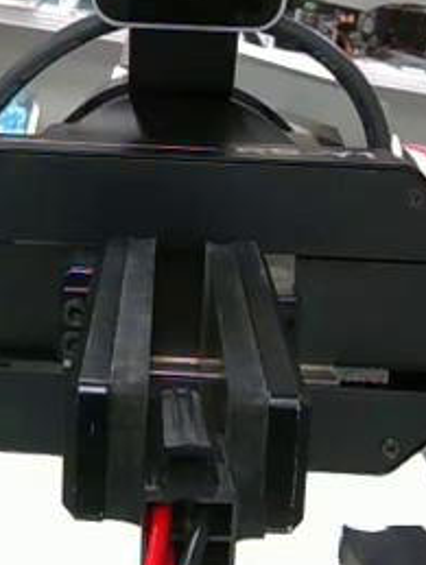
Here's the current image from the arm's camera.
The 3D distance between the spot at pixel (x=291, y=243) and the spot at pixel (x=27, y=114) comes to 2.260 metres.
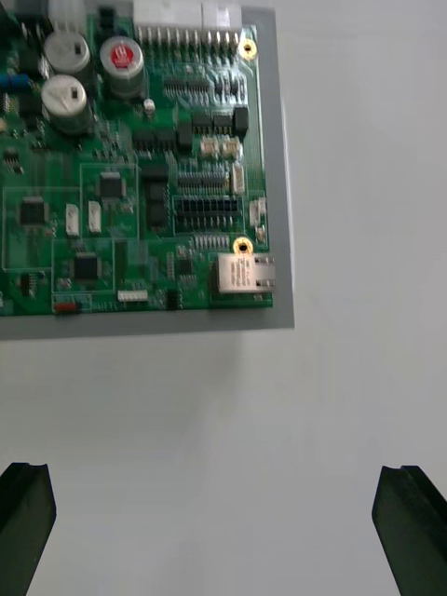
The 3D distance between the spot at pixel (x=326, y=331) and the spot at pixel (x=111, y=182) comes to 0.218 metres.
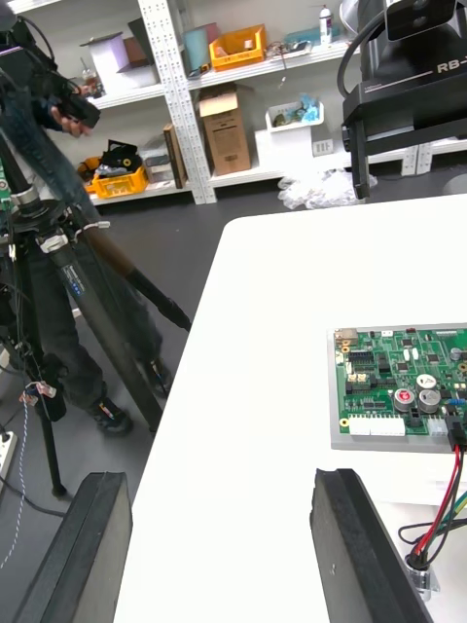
The 3D distance between the spot at pixel (x=367, y=132) and the spot at pixel (x=35, y=500) comes to 1.542 metres.
